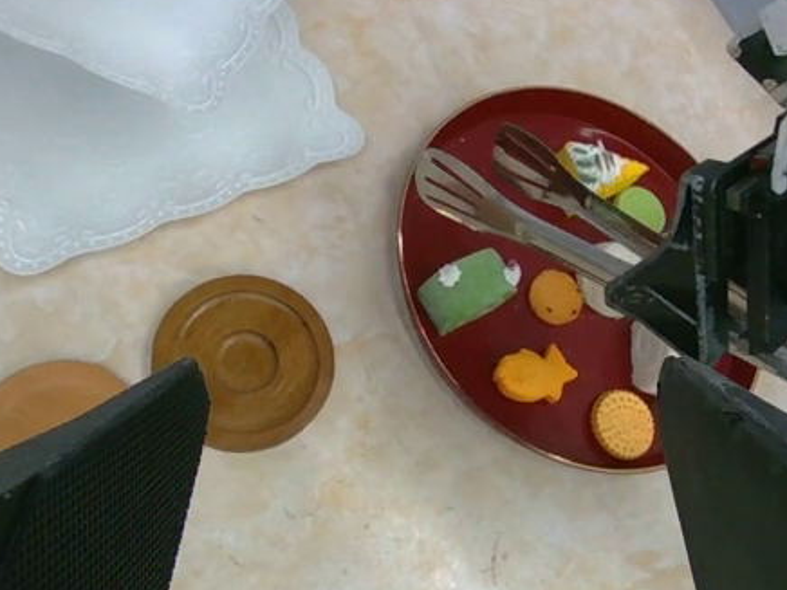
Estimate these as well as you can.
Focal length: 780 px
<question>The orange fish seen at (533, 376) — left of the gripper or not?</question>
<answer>No.</answer>
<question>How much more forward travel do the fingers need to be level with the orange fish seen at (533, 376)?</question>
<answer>20.7 centimeters.</answer>
